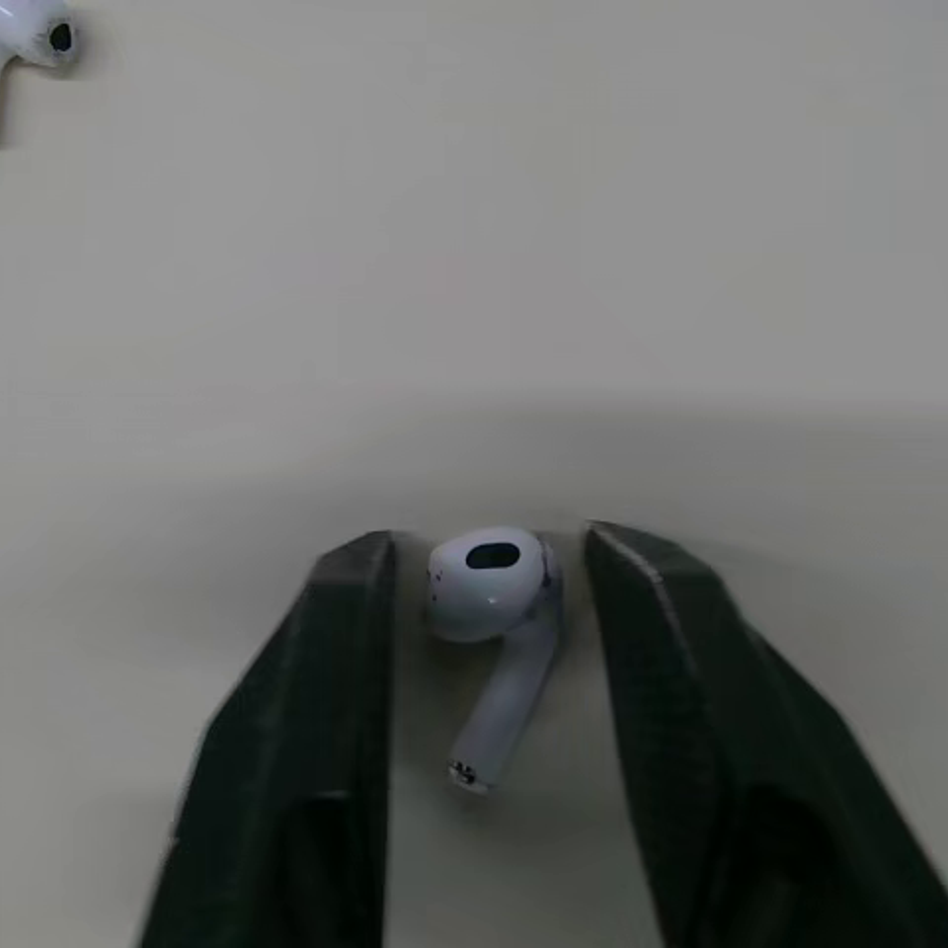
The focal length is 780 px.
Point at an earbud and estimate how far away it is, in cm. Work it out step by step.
Location: (494, 577)
Edges: (495, 528), (495, 787)
Span in pixels = 787 - 528 = 259 px
Physical span ~ 3.2 cm
Depth = focal length * physical span / span in pixels = 780 * 3.2 / 259 = 9.6 cm
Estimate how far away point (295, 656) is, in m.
0.07
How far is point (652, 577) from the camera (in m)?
0.08
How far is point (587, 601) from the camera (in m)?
0.10
